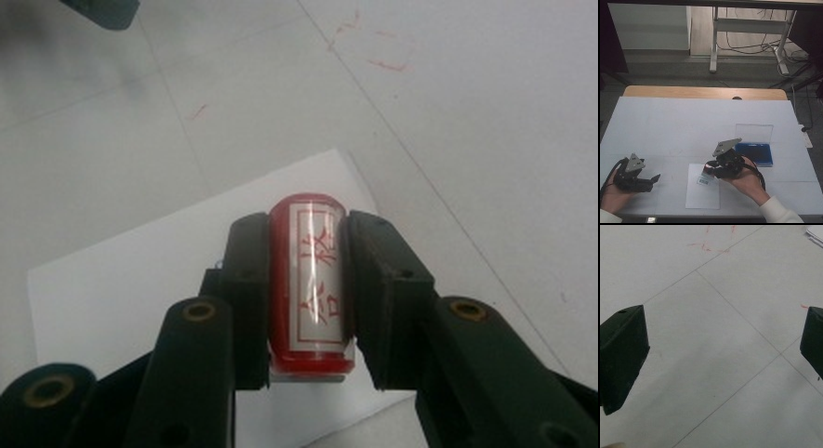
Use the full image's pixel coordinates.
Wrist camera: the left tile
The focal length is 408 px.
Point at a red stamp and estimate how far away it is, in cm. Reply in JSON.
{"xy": [311, 280], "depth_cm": 9.0}
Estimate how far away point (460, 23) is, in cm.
22.2
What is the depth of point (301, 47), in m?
0.226
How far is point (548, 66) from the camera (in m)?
0.203
